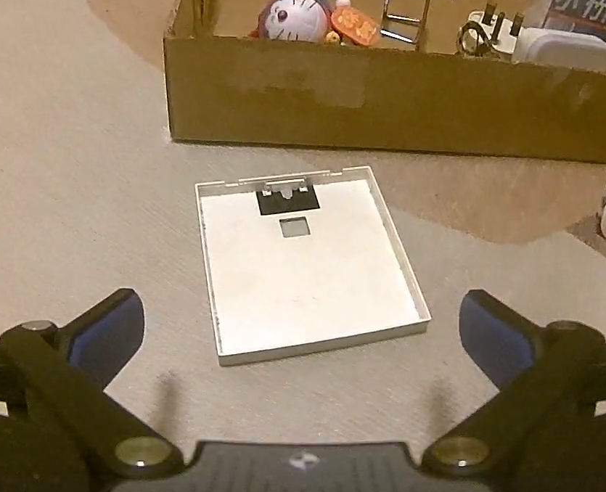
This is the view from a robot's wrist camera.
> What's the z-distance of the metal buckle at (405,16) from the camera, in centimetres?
About 36.9 centimetres.
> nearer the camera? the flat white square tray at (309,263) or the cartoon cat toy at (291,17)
The flat white square tray is in front.
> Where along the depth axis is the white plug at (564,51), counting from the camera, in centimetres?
Looks like 25.6 centimetres.
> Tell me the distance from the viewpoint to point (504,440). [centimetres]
That's 6.6 centimetres.
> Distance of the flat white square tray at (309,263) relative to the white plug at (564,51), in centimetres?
Looks like 17.9 centimetres.
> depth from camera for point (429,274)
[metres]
0.238 metres from the camera.
